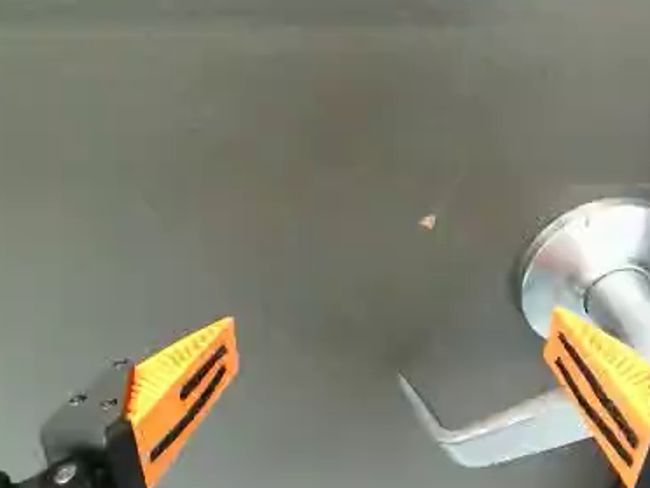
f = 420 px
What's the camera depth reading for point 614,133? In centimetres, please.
About 18.0cm
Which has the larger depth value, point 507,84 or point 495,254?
Point 495,254
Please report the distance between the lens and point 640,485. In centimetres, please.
About 10.9cm
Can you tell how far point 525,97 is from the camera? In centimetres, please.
About 17.8cm
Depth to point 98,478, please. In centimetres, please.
About 11.7cm
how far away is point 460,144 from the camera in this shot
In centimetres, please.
About 19.1cm
